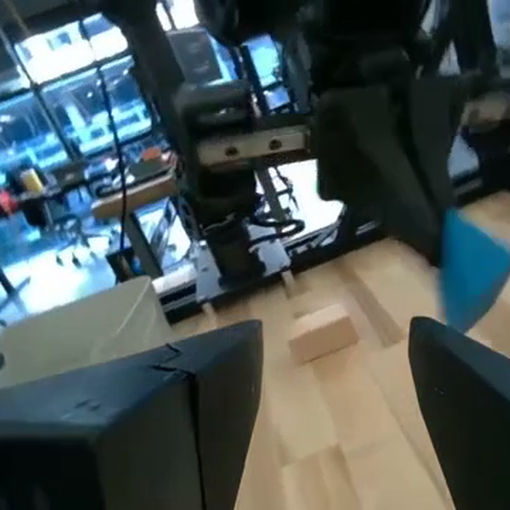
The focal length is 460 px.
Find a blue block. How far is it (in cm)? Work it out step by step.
Location: (475, 269)
Opposite edges: (442, 306), (485, 233)
Apparent size = sqrt((485 - 442)^2 + (306 - 233)^2) = 85 px
Real size: about 3.1 cm
Depth = focal length * real size / apparent size = 460 * 3.1 / 85 = 16.8 cm
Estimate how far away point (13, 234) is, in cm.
372.8
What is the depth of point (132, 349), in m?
0.43
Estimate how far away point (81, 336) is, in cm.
53.6
